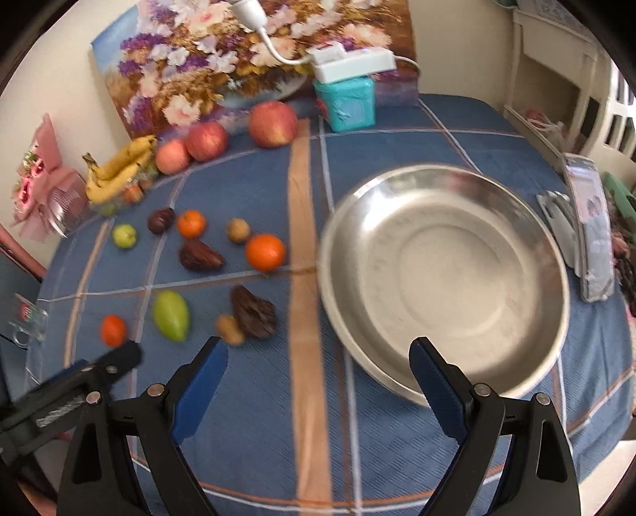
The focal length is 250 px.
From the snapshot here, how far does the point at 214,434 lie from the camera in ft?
0.54

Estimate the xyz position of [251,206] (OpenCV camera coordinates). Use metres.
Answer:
(-0.078, -0.079, 0.277)

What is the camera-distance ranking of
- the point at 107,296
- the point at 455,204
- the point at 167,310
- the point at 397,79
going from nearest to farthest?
the point at 167,310 → the point at 455,204 → the point at 107,296 → the point at 397,79

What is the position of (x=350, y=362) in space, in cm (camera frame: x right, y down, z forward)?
(2.6, 7.0, 17.8)

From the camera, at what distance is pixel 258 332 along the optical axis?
18.1cm

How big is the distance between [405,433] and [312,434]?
0.228 ft

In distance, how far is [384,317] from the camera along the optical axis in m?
0.19

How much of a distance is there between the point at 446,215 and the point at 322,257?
0.14m

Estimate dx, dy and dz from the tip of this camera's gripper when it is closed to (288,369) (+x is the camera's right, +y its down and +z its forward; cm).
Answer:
(-2.3, 4.2, 5.5)

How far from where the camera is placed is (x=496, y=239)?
0.20 metres

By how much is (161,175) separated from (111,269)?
0.22 meters

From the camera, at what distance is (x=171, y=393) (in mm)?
64

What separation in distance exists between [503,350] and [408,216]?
15.9cm

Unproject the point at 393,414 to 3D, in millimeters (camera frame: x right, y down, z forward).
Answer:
(57, 104, 151)

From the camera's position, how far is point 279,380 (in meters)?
0.18

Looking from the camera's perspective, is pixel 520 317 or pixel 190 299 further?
pixel 190 299

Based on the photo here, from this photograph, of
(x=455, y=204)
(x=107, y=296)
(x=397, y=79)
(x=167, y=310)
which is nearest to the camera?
(x=167, y=310)

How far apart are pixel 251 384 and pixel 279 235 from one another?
0.15 metres

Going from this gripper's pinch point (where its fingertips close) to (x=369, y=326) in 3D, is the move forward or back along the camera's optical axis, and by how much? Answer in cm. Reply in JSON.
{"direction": "forward", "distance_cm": 5.6}

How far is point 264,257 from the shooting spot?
0.702 ft

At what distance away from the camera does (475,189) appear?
21.1cm

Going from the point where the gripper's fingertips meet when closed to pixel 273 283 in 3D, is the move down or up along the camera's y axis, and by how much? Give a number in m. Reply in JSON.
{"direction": "up", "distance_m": 0.026}

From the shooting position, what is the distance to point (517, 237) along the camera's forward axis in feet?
0.61

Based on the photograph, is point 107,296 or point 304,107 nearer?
point 107,296

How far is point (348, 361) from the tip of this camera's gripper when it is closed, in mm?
64

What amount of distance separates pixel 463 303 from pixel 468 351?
0.04 meters

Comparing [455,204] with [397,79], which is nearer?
[455,204]
